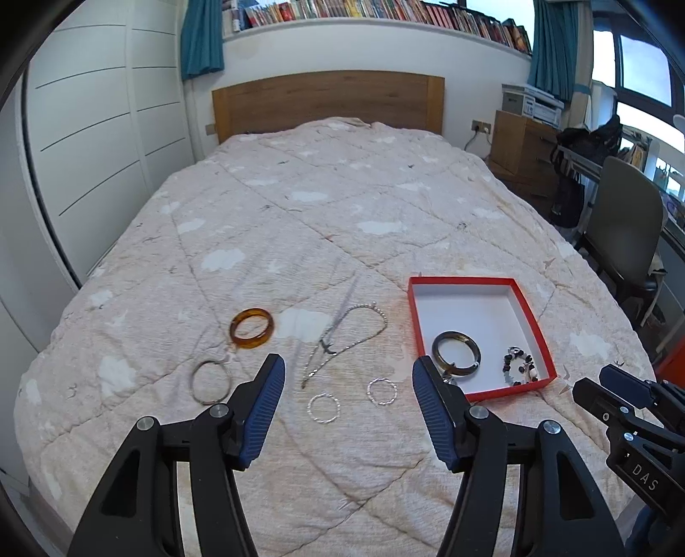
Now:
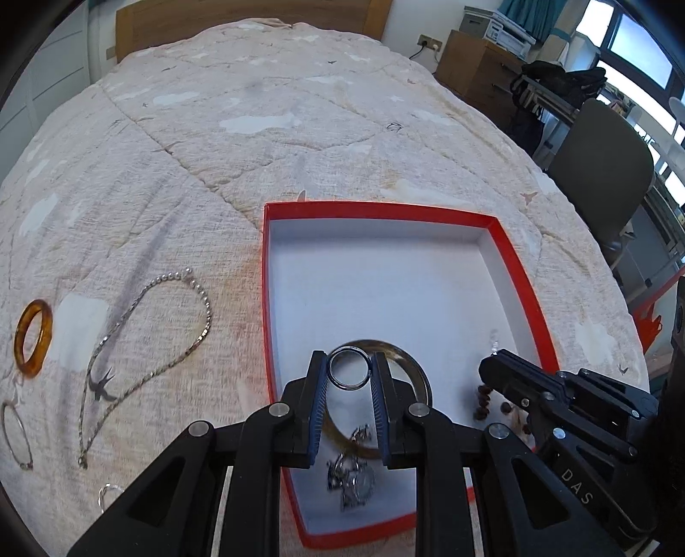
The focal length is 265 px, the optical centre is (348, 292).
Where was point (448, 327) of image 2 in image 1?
[489, 331]
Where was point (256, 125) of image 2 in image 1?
[381, 228]
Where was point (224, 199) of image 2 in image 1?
[379, 273]
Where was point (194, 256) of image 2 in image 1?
[372, 297]
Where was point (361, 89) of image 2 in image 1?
[437, 194]
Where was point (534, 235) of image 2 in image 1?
[547, 287]
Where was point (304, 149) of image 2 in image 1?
[413, 247]
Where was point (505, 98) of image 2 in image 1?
[549, 169]
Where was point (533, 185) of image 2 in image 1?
[554, 253]
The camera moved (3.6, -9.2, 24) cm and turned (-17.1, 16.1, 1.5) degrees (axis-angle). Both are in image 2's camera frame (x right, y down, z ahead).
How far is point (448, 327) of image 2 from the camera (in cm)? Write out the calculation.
In image 1: (489, 331)
Lens distortion: too large to triangulate
Estimated depth: about 19.4 cm
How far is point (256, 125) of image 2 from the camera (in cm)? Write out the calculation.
In image 1: (381, 228)
Lens distortion: too large to triangulate
Estimated depth: about 29.8 cm
